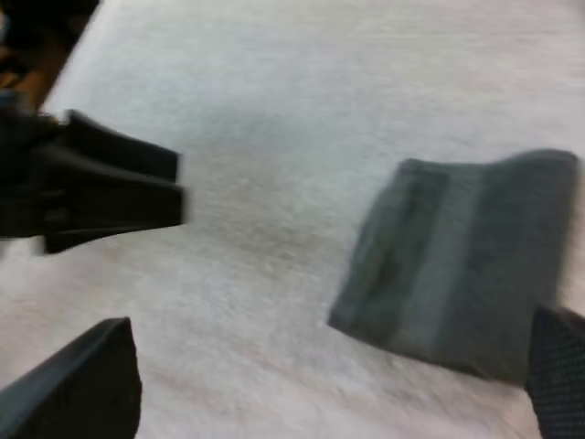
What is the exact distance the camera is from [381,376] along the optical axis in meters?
0.399

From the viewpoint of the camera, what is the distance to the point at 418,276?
1.356ft

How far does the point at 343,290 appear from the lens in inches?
17.15

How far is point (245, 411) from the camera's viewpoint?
0.436 meters

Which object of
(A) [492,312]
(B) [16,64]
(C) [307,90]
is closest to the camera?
(A) [492,312]

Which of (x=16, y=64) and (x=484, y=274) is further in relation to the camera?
(x=16, y=64)

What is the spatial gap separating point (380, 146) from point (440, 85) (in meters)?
0.070

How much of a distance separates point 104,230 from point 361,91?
0.914 ft

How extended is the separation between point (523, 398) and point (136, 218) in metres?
0.262

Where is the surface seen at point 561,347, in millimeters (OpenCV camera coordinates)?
(43, 20, 93)

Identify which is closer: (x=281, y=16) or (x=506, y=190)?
(x=506, y=190)

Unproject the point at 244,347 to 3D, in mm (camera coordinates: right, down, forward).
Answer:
(-45, 98, 456)

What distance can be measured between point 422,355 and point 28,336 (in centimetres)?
40.4

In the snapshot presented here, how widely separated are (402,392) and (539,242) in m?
0.140

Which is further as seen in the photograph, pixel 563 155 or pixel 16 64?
pixel 16 64

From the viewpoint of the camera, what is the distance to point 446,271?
40.6 centimetres

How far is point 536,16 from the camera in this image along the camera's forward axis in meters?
0.446

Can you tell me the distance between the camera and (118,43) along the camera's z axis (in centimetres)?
68.8

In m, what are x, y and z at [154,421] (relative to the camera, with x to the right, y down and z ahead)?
(-0.121, 0.162, 0.469)

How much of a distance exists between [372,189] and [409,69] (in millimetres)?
114

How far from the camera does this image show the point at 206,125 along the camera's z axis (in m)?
0.570

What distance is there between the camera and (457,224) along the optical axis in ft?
1.360

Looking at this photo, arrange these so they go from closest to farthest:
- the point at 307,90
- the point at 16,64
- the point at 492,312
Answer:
the point at 492,312, the point at 307,90, the point at 16,64
